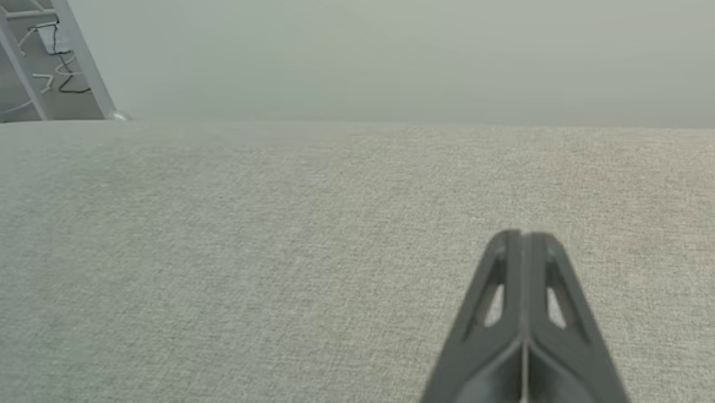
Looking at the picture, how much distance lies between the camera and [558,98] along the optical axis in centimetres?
65.0

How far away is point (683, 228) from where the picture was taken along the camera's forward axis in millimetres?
301

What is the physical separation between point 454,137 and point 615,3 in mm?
270

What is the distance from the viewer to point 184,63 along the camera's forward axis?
845mm

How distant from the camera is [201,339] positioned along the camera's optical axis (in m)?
0.308

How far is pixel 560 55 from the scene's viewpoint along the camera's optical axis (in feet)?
2.046

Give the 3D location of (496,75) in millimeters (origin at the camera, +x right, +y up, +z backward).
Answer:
(155, 144, -667)

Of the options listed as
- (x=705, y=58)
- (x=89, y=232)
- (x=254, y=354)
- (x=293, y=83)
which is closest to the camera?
(x=254, y=354)

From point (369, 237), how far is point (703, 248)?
0.183m

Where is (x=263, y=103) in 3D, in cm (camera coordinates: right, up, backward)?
(-11.8, 12.8, -82.9)

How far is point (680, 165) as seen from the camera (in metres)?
0.358

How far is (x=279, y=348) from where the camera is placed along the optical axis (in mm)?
291

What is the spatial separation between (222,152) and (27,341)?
0.193 metres

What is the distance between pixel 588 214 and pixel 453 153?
0.122 metres

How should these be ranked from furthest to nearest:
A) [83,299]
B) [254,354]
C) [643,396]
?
[83,299], [254,354], [643,396]

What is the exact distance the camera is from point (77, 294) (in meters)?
0.360

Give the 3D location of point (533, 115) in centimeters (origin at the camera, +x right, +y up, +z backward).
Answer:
(20.0, 10.0, -67.3)

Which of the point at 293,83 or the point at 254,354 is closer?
the point at 254,354

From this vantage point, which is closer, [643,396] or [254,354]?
[643,396]

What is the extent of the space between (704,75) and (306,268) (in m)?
0.480

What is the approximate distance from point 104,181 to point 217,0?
373 mm

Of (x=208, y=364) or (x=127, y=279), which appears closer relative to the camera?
(x=208, y=364)

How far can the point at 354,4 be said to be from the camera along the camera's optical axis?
2.268 ft
